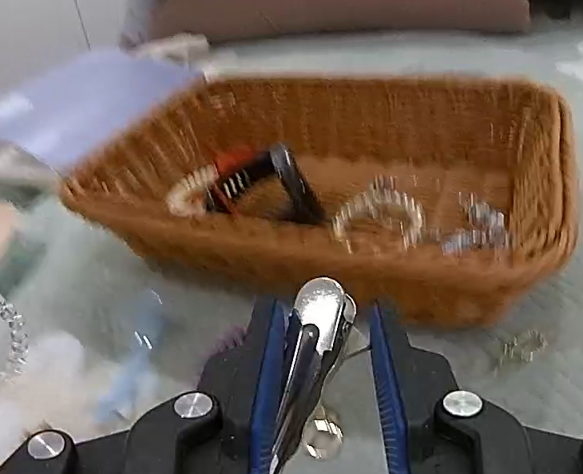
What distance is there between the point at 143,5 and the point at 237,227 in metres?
0.735

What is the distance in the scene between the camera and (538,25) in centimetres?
59.4

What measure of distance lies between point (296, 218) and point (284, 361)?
0.170 metres

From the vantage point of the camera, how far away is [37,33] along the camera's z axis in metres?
1.206

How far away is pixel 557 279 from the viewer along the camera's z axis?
0.233 metres

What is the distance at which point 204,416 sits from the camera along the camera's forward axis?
7.9 cm

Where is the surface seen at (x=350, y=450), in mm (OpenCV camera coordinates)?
(23, 89, 189)

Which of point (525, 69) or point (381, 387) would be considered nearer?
point (381, 387)

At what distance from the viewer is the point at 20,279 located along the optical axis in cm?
33.1

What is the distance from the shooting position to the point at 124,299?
0.965 feet

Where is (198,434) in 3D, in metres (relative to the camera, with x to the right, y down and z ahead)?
(-0.016, 0.034, 0.078)

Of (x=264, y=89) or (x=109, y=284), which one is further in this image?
(x=264, y=89)

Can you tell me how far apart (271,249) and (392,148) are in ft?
0.557

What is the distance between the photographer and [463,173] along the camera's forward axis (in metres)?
0.309

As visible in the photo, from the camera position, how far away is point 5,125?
0.462 metres

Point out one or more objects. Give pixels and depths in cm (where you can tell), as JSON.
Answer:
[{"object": "black hair clip", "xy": [293, 187], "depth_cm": 25.6}, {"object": "silver metal clip", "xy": [317, 343]}, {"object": "wicker basket", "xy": [489, 287], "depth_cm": 16.8}]

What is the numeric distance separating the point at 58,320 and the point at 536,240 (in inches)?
10.76

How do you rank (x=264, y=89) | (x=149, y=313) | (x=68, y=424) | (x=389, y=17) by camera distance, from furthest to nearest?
(x=389, y=17)
(x=264, y=89)
(x=149, y=313)
(x=68, y=424)
